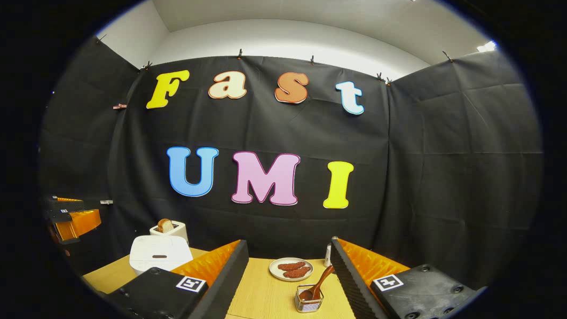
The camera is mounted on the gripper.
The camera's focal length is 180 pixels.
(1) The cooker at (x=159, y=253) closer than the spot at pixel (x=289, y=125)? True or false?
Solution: true
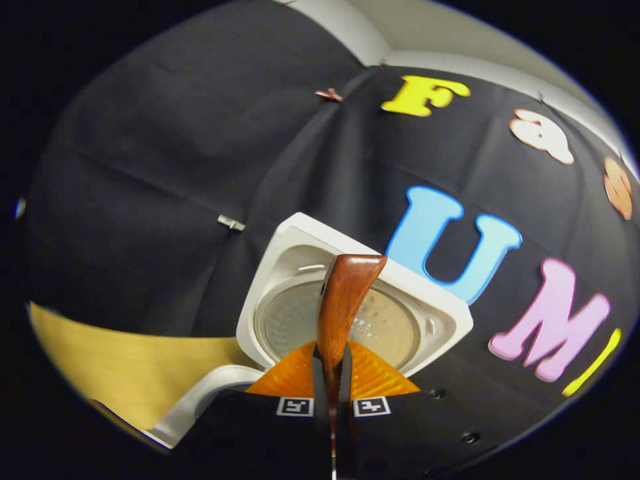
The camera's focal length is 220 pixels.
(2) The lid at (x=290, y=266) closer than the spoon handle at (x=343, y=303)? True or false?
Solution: false
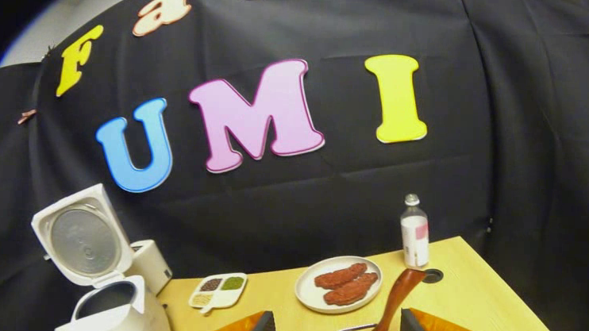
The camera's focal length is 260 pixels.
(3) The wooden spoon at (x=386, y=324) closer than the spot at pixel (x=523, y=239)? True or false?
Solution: true
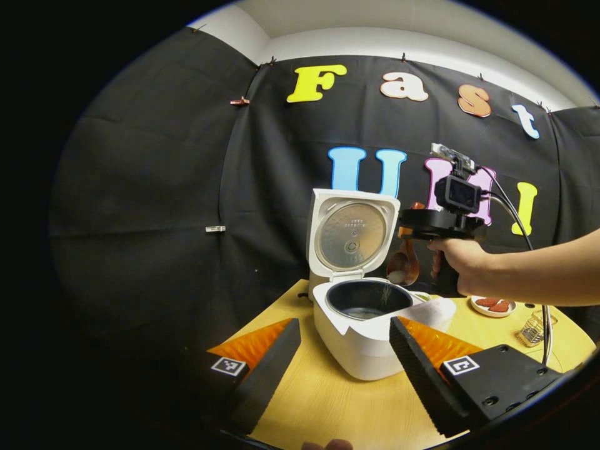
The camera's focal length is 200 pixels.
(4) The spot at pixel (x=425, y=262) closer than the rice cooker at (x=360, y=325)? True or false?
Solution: false
